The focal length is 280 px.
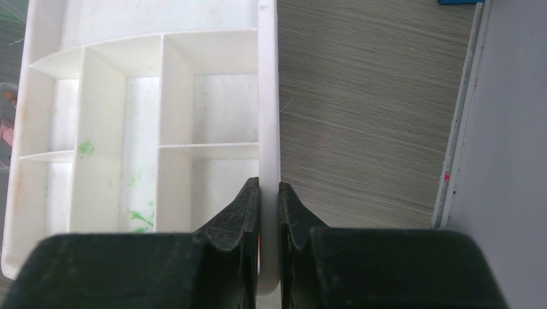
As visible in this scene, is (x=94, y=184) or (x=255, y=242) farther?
(x=94, y=184)

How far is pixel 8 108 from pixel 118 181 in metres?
0.39

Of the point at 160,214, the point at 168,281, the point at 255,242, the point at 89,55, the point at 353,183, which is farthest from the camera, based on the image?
the point at 353,183

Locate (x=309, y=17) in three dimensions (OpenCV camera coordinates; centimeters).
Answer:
(5.2, -21.1, 42.5)

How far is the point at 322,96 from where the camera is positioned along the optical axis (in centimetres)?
40.8

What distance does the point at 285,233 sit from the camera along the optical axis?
0.08 metres

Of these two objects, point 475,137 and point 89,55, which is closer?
point 89,55

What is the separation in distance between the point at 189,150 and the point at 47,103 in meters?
0.12

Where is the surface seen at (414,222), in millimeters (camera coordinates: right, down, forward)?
(192, 93, 383)

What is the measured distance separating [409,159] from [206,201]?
0.32 m

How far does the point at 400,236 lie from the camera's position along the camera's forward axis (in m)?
0.03

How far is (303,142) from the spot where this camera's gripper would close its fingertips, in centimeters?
25.7

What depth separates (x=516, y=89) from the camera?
34.4cm

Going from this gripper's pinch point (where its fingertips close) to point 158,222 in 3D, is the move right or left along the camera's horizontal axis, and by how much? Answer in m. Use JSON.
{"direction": "left", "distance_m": 0.063}

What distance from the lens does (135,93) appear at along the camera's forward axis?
0.643 ft

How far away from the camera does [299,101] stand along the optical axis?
0.41m

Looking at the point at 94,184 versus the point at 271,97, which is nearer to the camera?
the point at 271,97

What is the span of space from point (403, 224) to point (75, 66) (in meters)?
0.40

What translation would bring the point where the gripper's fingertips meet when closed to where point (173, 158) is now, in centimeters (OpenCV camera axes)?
(-5.8, -1.5, 1.8)

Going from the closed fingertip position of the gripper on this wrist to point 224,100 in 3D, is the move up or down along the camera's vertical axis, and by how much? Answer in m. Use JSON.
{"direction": "up", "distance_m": 0.054}

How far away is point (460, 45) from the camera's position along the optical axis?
413 millimetres

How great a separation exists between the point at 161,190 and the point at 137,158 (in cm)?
4.5

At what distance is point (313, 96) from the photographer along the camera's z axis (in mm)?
409

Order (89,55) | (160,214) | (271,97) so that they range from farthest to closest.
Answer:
(89,55), (160,214), (271,97)

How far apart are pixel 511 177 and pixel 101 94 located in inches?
16.81

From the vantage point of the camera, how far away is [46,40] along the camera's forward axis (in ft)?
0.64

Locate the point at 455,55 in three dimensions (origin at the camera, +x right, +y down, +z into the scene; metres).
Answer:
(0.268, -0.149, 0.411)
